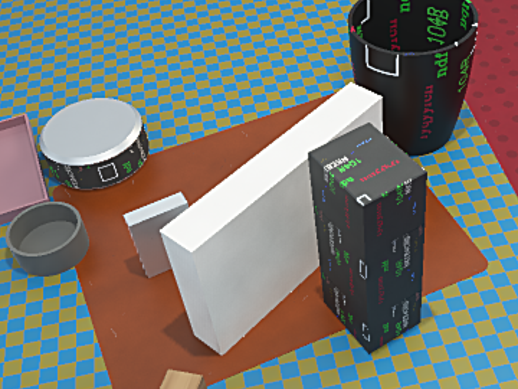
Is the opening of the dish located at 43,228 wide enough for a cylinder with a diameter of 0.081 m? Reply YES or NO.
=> NO
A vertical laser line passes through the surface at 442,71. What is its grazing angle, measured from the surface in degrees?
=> 2
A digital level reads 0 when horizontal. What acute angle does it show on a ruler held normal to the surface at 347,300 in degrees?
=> 0
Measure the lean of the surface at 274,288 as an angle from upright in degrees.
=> 0
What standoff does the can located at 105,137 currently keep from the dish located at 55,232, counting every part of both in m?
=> 0.034
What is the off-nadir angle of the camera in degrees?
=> 46
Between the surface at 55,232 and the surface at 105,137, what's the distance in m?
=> 0.088
